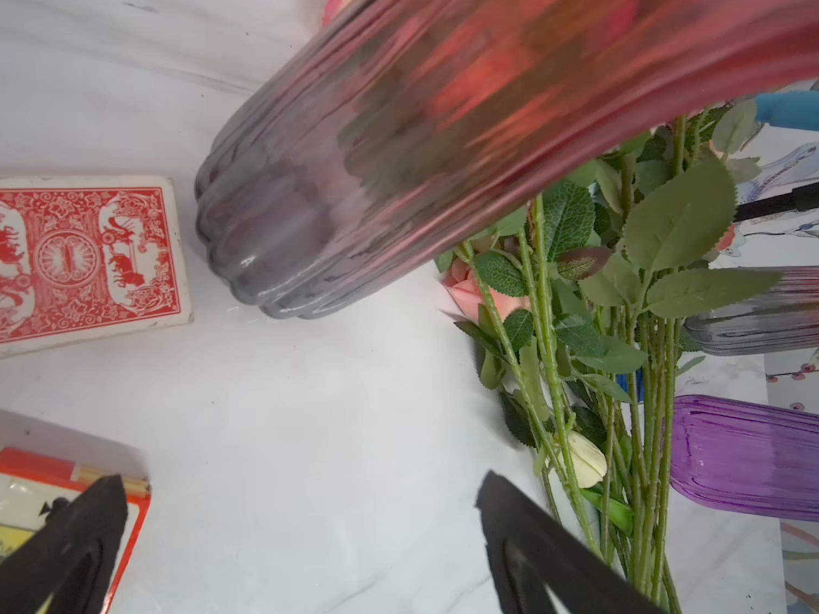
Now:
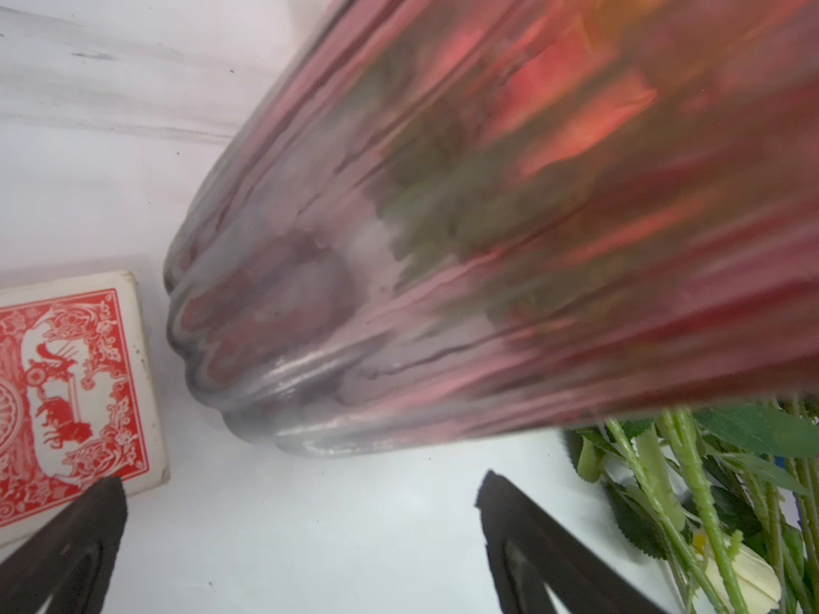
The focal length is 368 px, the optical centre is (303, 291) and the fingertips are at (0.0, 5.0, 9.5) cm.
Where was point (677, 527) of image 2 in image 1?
[541, 419]
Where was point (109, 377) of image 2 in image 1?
[156, 247]
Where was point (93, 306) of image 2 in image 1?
[146, 197]
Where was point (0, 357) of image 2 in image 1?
[85, 221]
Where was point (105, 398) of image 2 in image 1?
[153, 260]
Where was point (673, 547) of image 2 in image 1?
[540, 438]
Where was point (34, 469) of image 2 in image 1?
[107, 297]
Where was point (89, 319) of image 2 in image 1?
[143, 206]
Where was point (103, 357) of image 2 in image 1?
[152, 233]
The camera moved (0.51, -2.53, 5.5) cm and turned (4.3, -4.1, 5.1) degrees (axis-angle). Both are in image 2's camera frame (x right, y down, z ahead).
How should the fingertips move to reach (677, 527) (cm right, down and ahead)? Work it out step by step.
Same point in image 1: (541, 419)
Lens distortion: small
With the camera's turn undone = (541, 419) rotated by (-4.3, 4.1, -5.1) degrees = (601, 434)
Disparity in y = 434 - 527 = -93 px
Pixels from centre = 434 - 291 = 143 px
Depth = (focal length * move down - pixels from centre * move ahead) / disparity = (368 * (-2.53) - 143 * 5.5) / (-93) = (-931.04 - 786.5) / (-93) = -1717.54 / (-93) = 18.5 cm
Right of the camera ~ 18.9 cm
Down from the camera ~ 11.2 cm
From the fingertips = (right, down, depth) - fingertips = (18.9, 11.2, 18.5) - (0.0, 5.0, 9.5) = (18.9, 6.2, 9.0) cm
Is that point where the fingertips would close? no
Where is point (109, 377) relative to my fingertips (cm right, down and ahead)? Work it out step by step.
Same point in image 1: (156, 247)
Lens distortion: small, but non-square pixels can throw off triangulation
Depth by eye ~ 11.3 cm
Right of the camera = (x - centre x) * depth / focal length = (109 - 303) * 11.3 / 368 = -6.0 cm
Down from the camera = (y - centre y) * depth / focal length = (377 - 291) * 11.3 / 368 = 2.6 cm
From the fingertips = (right, down, depth) - fingertips = (-6.0, 2.6, 11.3) - (0.0, 5.0, 9.5) = (-6.0, -2.4, 1.8) cm
Is that point where the fingertips would close? no
